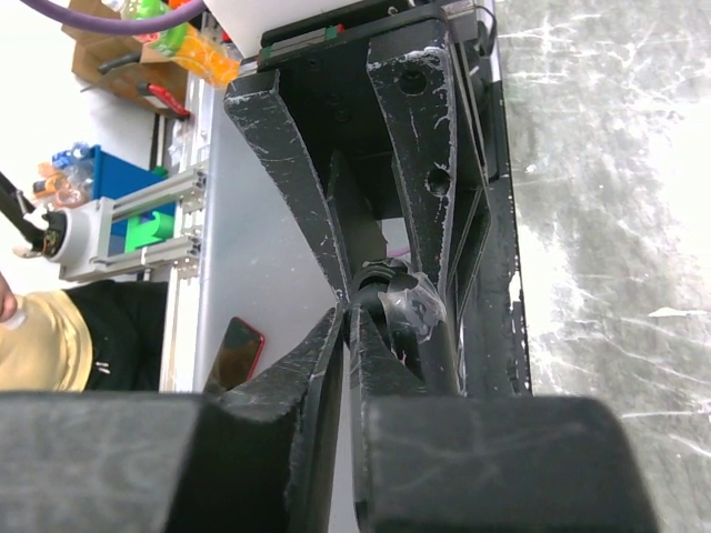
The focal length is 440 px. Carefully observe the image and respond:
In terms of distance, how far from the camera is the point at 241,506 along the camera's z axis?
5.2cm

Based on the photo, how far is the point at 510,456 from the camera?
0.031 m

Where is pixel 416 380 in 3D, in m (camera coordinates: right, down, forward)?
(0.011, 0.023, 0.088)

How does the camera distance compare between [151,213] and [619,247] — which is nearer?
[619,247]

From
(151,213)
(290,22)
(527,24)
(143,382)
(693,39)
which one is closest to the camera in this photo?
(290,22)

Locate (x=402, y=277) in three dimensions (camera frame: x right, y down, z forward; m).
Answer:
(0.013, 0.004, 0.141)

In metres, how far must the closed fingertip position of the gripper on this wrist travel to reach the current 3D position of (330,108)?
0.072

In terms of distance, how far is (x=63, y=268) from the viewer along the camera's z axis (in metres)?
0.870

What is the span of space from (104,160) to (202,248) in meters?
1.375

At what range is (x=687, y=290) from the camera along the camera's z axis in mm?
360

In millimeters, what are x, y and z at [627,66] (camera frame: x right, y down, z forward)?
(256, -192, 420)

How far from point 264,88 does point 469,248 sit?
100mm

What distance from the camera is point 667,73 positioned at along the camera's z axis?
1.310 ft

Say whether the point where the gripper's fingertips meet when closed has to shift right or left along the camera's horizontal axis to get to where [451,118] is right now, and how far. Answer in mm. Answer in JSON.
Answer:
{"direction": "right", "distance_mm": 31}

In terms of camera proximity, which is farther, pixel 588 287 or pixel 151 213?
pixel 151 213

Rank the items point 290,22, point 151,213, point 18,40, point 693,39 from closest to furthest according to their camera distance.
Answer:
point 290,22
point 693,39
point 151,213
point 18,40

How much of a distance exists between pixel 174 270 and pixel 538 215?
1.969 ft

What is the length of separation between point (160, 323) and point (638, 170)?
0.994 m

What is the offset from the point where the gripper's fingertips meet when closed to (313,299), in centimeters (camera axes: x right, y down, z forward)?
(-5.9, 2.7, 42.1)

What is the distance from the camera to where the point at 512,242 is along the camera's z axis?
446mm

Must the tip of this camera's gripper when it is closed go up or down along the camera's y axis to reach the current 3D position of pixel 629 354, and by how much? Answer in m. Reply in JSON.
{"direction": "down", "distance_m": 0.060}

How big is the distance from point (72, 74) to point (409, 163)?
2.495m

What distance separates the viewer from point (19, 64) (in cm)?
185.4

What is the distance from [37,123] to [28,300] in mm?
1367

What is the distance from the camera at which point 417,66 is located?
0.380 ft

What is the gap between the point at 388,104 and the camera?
0.126m

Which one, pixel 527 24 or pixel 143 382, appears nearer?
pixel 527 24
